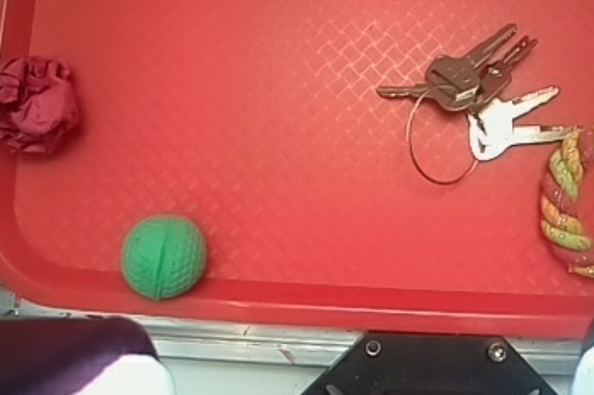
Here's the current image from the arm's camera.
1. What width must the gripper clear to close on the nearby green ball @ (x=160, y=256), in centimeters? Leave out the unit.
4.0
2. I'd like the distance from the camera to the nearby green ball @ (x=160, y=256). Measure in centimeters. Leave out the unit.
26.5
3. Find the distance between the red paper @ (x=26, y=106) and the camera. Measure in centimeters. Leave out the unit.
27.2
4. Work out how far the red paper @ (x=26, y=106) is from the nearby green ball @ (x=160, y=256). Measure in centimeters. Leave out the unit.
10.1
